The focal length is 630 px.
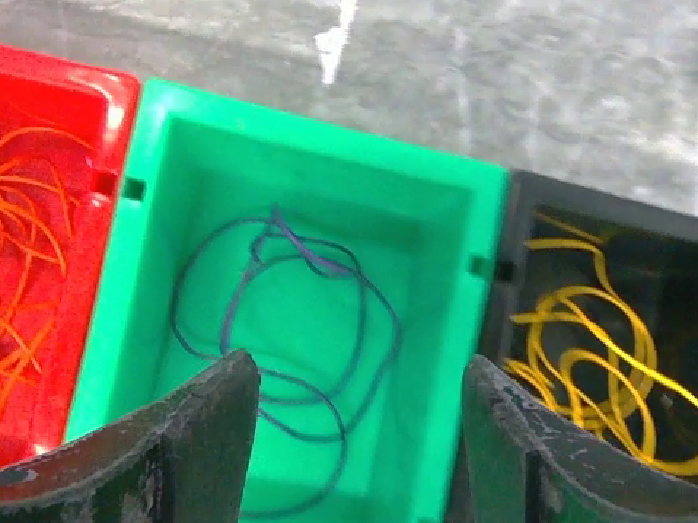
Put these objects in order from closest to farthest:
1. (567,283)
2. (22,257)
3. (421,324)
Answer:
(421,324) < (22,257) < (567,283)

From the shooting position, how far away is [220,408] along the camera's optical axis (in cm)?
11.4

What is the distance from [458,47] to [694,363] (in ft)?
0.575

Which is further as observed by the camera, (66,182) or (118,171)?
(66,182)

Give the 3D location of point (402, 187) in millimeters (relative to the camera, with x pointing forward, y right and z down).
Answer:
(221, 19, -26)

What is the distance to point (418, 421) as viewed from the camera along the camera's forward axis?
215mm

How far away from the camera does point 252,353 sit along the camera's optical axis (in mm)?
273

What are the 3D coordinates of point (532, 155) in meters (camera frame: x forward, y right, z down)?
(0.294, 0.087, -0.050)

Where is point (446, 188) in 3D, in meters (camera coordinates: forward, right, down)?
(0.212, 0.033, -0.024)

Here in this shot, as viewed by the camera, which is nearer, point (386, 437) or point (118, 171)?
point (118, 171)

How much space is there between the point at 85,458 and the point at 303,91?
8.90 inches

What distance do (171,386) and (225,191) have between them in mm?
86

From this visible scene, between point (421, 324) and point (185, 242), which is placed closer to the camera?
point (421, 324)

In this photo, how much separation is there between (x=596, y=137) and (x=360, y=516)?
8.18 inches

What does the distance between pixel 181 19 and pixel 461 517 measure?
0.232m

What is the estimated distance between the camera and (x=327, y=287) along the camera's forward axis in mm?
277

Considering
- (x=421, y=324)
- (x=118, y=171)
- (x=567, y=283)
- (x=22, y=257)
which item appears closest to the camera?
(x=118, y=171)

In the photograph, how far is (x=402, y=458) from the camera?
0.226 metres

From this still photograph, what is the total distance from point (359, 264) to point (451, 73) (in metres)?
0.099

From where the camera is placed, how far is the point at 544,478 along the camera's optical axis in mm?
74

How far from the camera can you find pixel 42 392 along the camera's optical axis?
19.2 cm

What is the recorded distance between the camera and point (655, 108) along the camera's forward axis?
0.990ft

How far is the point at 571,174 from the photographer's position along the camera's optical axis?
29.6cm
